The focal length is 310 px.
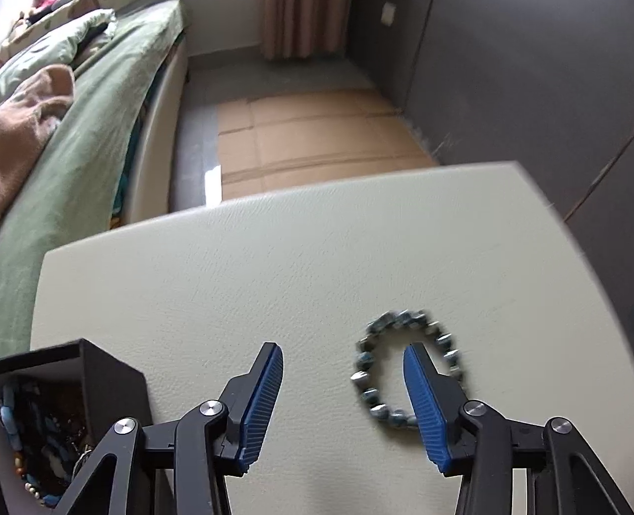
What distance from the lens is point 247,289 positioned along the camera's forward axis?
0.572 feet

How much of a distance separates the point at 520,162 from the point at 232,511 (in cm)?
79.4

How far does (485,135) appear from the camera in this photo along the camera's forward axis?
2.228 feet

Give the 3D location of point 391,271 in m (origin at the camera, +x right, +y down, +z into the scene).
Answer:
(0.046, 0.009, 0.184)

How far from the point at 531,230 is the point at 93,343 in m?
0.330

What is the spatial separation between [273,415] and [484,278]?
15.6cm

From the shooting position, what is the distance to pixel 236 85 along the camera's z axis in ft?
3.914

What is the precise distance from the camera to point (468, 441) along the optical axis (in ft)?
0.199

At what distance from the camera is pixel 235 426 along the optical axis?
67 mm

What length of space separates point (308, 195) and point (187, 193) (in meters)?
0.736

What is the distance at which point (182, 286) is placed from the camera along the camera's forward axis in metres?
0.173

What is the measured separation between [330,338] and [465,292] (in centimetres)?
9.1

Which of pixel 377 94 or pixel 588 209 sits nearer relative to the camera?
pixel 588 209

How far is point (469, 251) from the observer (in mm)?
193

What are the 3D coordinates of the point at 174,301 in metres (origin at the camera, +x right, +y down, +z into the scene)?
(-0.086, 0.025, 0.168)

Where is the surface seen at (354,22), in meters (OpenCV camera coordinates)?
(0.160, -1.193, 1.196)

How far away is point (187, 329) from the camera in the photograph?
0.159m

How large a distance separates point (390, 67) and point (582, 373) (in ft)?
4.099

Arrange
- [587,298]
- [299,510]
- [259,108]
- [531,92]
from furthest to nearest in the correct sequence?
[259,108] > [531,92] > [587,298] > [299,510]

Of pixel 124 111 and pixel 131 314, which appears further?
pixel 124 111

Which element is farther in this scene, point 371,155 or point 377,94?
point 377,94

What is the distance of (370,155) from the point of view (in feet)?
3.065

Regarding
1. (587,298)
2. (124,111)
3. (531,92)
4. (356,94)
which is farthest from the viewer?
(356,94)
